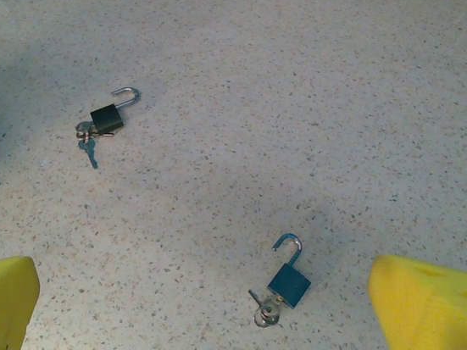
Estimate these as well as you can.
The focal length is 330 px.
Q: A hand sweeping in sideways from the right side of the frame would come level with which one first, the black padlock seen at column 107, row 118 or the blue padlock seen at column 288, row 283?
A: the blue padlock
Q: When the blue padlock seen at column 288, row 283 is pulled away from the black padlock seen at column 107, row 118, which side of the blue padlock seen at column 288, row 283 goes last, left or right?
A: left
